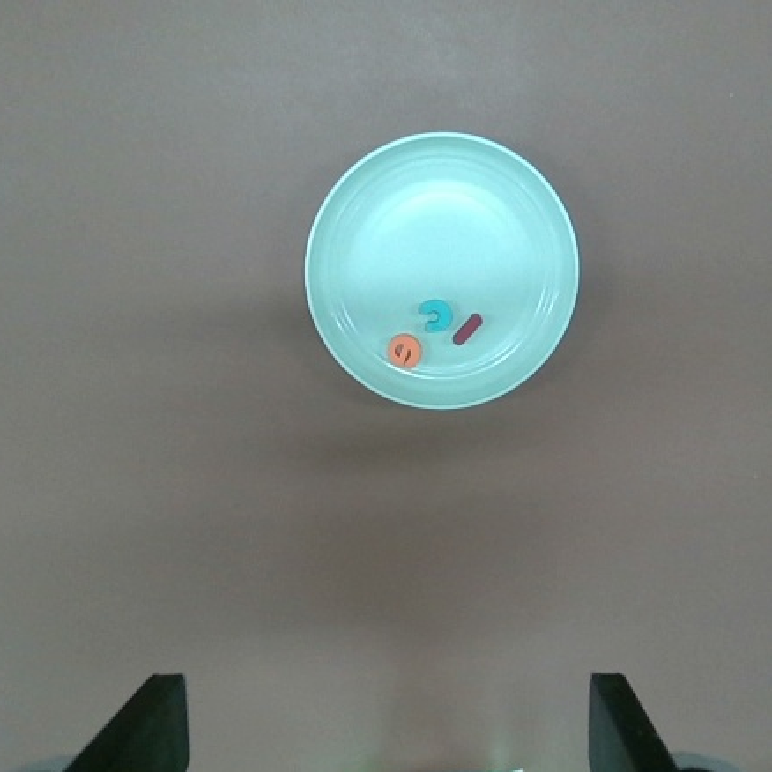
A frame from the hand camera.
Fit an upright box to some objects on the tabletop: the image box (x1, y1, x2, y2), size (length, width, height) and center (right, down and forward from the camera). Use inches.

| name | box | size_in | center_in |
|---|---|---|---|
| turquoise plate | [305, 132, 578, 409] | [7.5, 7.5, 0.9] | [1.6, -3.2, 20.1] |

